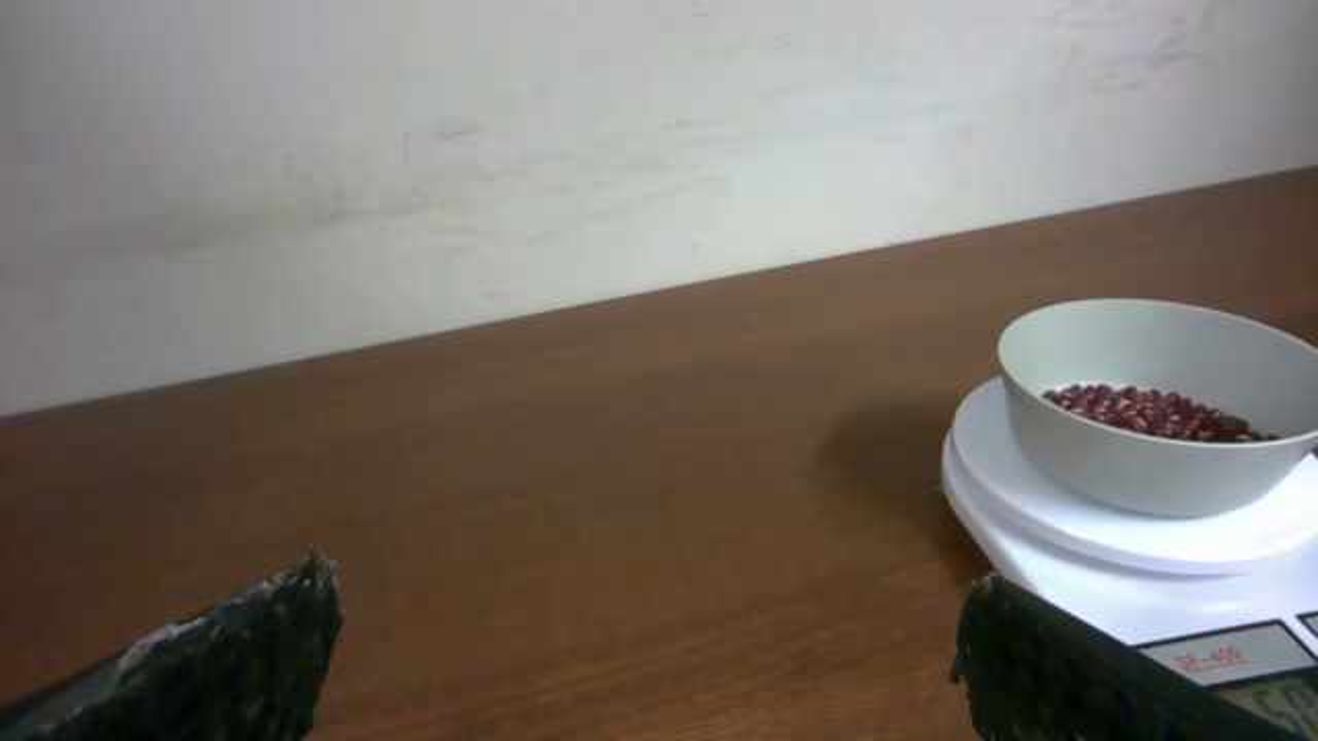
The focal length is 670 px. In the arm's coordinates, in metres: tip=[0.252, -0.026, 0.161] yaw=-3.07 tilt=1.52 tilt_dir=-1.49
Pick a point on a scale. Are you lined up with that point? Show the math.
Scale: pixel (1071, 540)
Where the gripper would land, going straight down: below the picture
Error right in the picture ≈ 0.149 m
Error up in the picture ≈ 0.136 m
Picture right, in the arm's axes = (cos(yaw), sin(yaw)) = (cos(-3.07), sin(-3.07)) = (-0.997, -0.072)
Picture up, in the arm's axes = (-sin(yaw), cos(yaw)) = (0.072, -0.997)
Move = error right * picture right + error up * picture up = 0.149 * (-0.997, -0.072) + 0.136 * (0.072, -0.997) = (-0.139, -0.146) m
Goal = tip + move = (0.252, -0.026) + (-0.139, -0.146) = (0.113, -0.172) m
Distance to move = sqrt((-0.139)^2 + (-0.146)^2) = 0.202 m
Lined up (within 0.02 m)? 0.202 >= 0.02, so no
